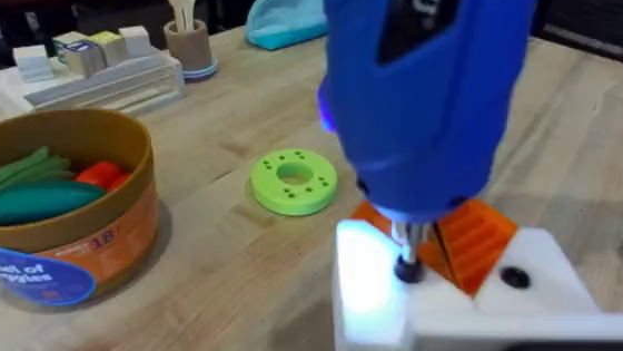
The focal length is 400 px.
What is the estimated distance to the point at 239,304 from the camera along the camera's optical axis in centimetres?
31.7

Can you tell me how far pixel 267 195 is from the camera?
389mm

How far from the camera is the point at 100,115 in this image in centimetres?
33.9

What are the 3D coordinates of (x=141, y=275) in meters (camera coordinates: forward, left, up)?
(0.332, 0.138, -0.081)

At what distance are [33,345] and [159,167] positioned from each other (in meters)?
0.201

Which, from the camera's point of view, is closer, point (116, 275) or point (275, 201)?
point (116, 275)

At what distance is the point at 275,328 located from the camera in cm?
30.4

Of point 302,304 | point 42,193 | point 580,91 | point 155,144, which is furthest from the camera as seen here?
point 580,91

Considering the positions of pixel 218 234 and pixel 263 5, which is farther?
pixel 263 5

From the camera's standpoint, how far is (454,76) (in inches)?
3.09

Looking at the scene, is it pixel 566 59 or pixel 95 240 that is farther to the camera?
pixel 566 59

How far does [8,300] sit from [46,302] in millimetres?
41

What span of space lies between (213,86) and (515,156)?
41.6 centimetres

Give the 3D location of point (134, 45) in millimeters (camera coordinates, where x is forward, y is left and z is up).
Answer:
(512, 223, 164)

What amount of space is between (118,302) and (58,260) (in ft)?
0.220

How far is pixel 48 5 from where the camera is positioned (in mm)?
1251

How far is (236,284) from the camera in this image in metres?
0.331

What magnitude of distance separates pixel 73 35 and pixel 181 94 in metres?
0.139

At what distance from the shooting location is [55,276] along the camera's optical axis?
273 millimetres

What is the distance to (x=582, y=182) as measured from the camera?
46.4 cm

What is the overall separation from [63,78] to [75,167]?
0.172m

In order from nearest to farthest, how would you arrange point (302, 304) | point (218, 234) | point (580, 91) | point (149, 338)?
point (149, 338) → point (302, 304) → point (218, 234) → point (580, 91)

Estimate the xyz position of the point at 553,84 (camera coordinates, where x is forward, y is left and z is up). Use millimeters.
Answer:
(660, -399, 150)
